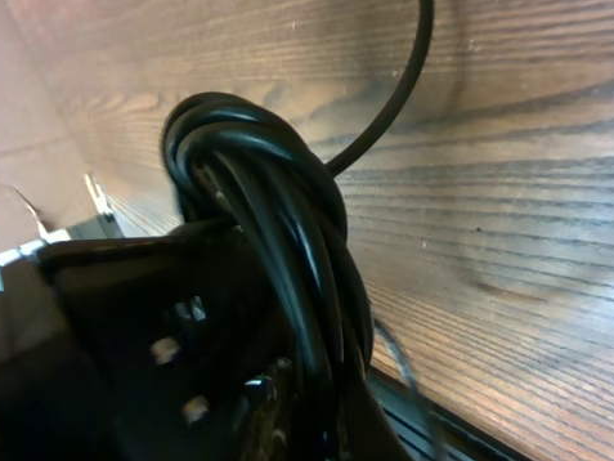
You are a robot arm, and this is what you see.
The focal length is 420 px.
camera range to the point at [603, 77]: 4.6 in
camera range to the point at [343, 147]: 8.6 in
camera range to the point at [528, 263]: 6.5 in
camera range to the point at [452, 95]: 6.2 in
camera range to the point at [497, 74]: 5.5 in
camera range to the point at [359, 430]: 2.5 in
